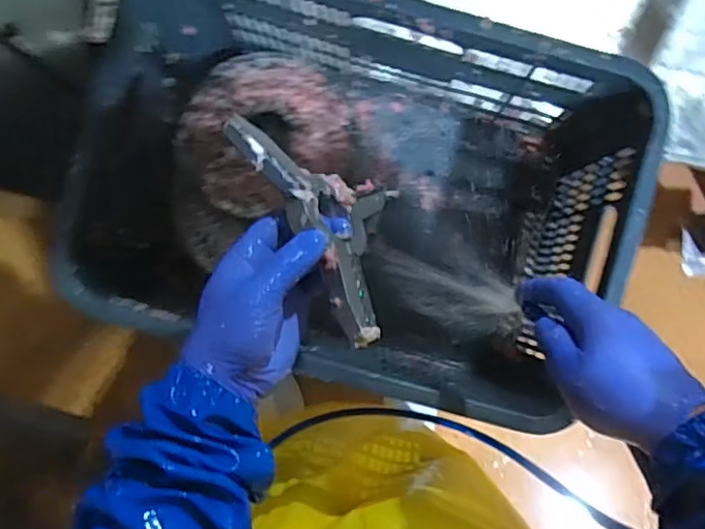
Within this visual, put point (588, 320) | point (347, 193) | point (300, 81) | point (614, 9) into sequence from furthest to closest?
point (614, 9), point (300, 81), point (347, 193), point (588, 320)

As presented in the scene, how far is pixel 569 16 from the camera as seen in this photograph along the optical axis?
1.034 metres

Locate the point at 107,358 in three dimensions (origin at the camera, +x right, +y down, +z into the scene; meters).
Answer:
(-0.520, 0.202, 1.323)

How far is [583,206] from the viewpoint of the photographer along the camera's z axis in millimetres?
705

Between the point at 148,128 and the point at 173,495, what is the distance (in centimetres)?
46.1

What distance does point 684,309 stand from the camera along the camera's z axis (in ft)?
4.310

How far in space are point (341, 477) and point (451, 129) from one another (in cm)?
47.4

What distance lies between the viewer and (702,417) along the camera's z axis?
0.343 metres

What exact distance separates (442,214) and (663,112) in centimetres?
30.4

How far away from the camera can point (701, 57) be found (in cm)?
102.7

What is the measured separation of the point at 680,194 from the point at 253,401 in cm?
119.4

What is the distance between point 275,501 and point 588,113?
0.628m

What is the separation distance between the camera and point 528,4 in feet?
3.397

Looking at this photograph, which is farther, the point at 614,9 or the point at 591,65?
the point at 614,9

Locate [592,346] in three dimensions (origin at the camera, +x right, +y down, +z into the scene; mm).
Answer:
(152, 52, 384)

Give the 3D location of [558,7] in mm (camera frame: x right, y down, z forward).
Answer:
(340, -421, 1037)

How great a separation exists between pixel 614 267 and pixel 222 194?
0.439 metres

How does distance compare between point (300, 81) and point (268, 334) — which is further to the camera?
point (300, 81)

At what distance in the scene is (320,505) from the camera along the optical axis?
2.494 ft

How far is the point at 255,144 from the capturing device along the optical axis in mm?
415

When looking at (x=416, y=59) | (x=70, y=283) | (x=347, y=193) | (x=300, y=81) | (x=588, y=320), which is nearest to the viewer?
(x=588, y=320)

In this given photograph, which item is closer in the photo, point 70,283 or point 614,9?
point 70,283

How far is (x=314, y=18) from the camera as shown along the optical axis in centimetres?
64.0
